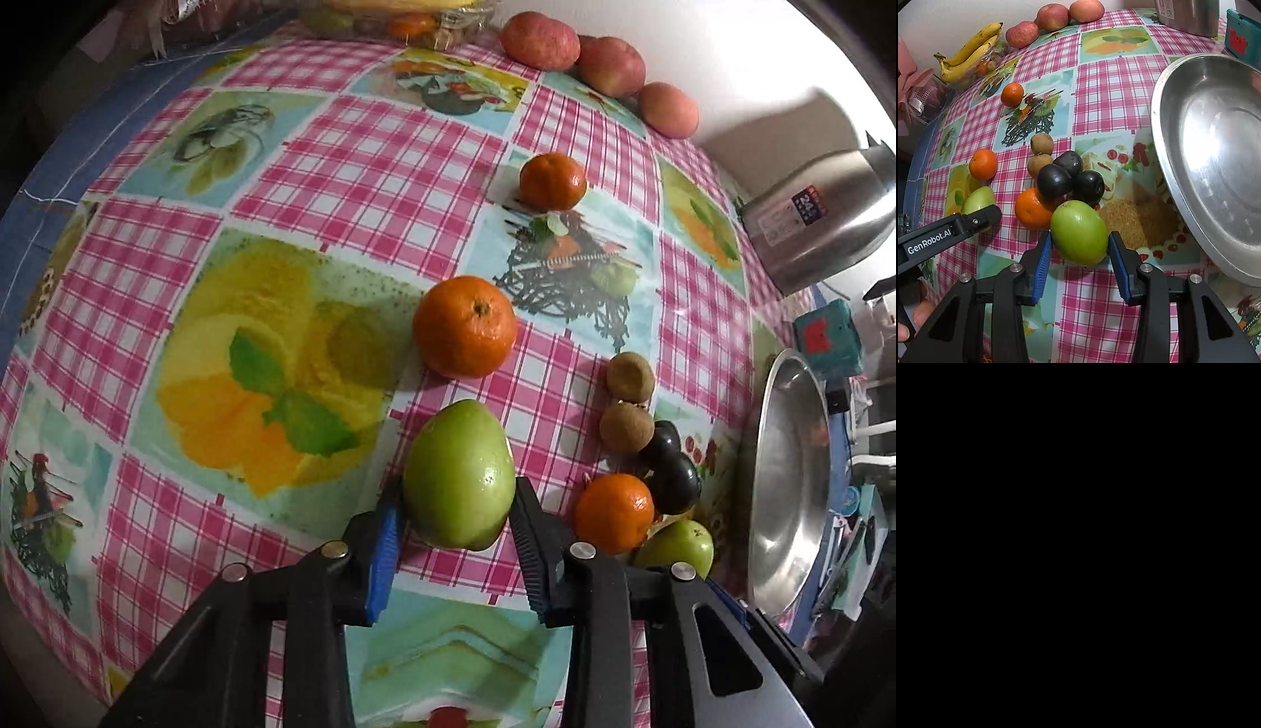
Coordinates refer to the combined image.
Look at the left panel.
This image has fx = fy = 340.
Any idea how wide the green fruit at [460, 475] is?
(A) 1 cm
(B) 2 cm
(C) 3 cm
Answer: (C) 3 cm
